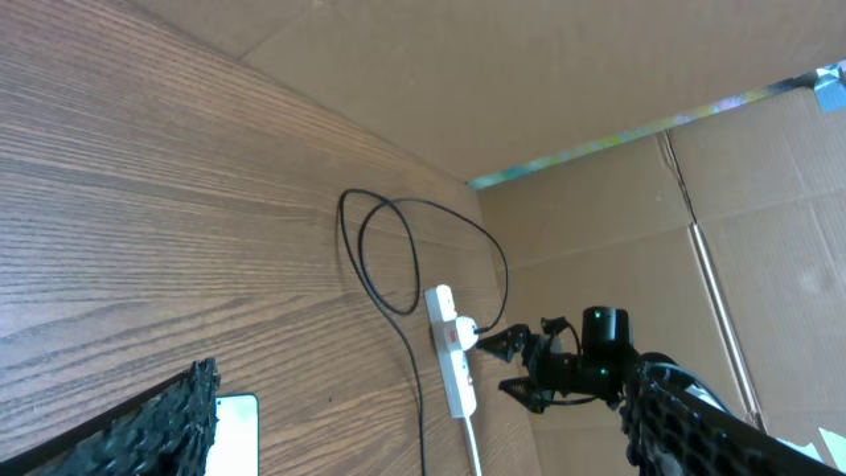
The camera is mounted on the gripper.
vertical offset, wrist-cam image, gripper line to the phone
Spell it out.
twenty-two centimetres down
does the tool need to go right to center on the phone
nope
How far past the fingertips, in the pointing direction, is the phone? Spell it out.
fifteen centimetres
